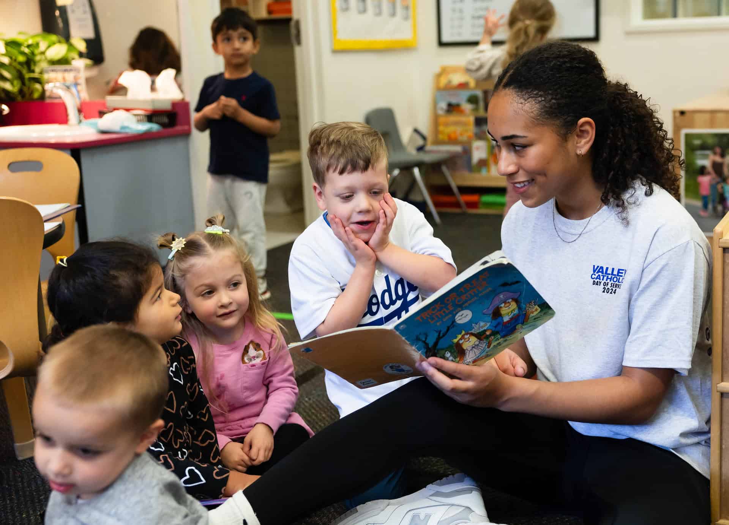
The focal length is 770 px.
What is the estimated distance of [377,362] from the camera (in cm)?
122

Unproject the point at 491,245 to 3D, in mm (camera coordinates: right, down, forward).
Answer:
(691, -93, 4148)

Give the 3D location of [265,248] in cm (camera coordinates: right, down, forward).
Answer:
(-48, -7, 369)

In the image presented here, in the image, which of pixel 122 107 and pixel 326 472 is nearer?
pixel 326 472

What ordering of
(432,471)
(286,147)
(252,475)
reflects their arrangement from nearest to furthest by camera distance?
1. (252,475)
2. (432,471)
3. (286,147)

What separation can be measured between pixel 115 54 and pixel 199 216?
0.88m

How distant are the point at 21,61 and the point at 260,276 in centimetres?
139

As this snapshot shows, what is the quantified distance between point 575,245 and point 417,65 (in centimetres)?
429

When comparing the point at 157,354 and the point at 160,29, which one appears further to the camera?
the point at 160,29

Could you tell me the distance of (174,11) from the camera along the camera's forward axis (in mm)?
3600

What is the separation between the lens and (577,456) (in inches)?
49.3

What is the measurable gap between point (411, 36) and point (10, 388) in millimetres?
3909

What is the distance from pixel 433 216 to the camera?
195 inches

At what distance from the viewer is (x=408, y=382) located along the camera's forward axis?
130cm

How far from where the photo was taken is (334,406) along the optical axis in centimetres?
222

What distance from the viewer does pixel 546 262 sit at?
4.32 ft

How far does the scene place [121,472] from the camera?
929 millimetres

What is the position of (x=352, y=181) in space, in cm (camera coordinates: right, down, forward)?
(-2, -15, 138)

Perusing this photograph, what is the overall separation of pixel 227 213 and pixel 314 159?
2124 millimetres

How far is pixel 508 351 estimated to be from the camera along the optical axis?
4.52 ft

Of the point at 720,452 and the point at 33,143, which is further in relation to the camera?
the point at 33,143

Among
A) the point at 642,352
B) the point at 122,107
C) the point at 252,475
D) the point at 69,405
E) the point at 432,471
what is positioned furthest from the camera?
the point at 122,107

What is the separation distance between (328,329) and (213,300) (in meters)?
0.30
